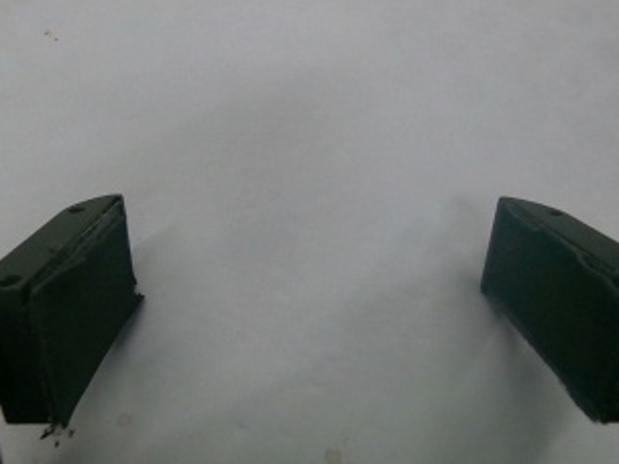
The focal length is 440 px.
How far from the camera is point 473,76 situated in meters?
0.136

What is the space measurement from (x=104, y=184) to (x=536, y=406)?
0.114m

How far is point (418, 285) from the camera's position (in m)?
0.107

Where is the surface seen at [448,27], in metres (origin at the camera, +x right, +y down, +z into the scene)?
(0.044, -0.066, 0.144)

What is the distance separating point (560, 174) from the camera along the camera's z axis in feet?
0.406

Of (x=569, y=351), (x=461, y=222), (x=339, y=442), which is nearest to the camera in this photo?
(x=569, y=351)

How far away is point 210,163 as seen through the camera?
0.116 metres

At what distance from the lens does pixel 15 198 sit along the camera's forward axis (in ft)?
0.350

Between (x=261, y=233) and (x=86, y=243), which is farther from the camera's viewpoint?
(x=261, y=233)

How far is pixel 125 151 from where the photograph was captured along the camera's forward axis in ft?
0.377

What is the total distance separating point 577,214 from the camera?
11.9 centimetres

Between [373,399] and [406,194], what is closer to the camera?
[373,399]

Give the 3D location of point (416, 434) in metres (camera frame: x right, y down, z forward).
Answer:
(0.022, 0.042, 0.094)

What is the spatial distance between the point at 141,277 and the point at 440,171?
0.268 feet

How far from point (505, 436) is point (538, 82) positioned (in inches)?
4.00

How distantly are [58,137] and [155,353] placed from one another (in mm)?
66

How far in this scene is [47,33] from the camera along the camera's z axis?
0.130 meters

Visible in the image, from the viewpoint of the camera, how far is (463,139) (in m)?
0.126

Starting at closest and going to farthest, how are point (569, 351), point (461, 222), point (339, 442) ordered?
point (569, 351) → point (339, 442) → point (461, 222)

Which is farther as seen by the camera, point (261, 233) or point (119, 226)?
point (261, 233)

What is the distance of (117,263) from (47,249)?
0.016 metres

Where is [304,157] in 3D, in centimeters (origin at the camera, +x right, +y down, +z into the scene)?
(-0.2, -2.0, 11.9)

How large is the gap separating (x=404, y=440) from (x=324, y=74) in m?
0.099
